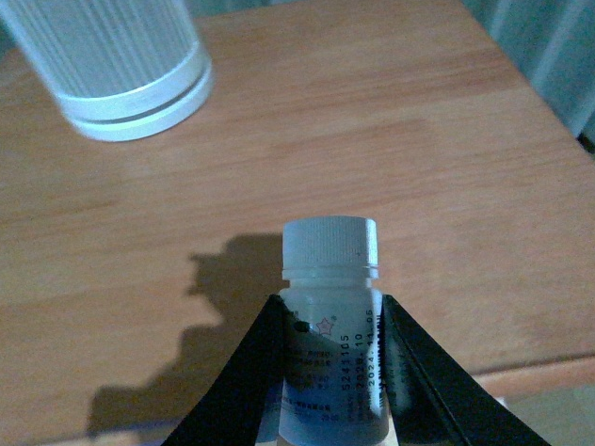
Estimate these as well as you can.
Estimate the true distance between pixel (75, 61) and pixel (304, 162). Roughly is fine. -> roughly 157 mm
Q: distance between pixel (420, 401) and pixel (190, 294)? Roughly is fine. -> roughly 149 mm
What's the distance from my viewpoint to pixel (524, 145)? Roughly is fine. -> roughly 238 mm
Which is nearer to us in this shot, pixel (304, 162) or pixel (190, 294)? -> pixel (190, 294)
